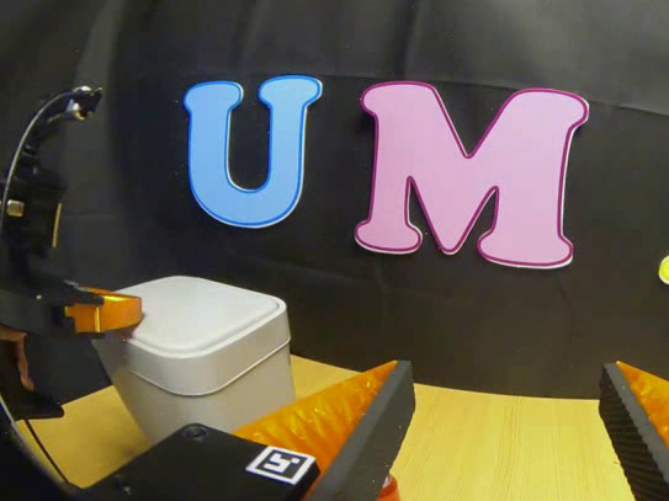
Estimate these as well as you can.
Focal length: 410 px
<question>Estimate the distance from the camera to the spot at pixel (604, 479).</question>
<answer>The spot at pixel (604, 479) sits about 384 millimetres away.</answer>
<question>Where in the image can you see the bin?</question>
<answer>(203, 353)</answer>
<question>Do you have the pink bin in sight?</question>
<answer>No</answer>
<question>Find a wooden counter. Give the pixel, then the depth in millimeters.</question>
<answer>(543, 444), 499 millimetres</answer>
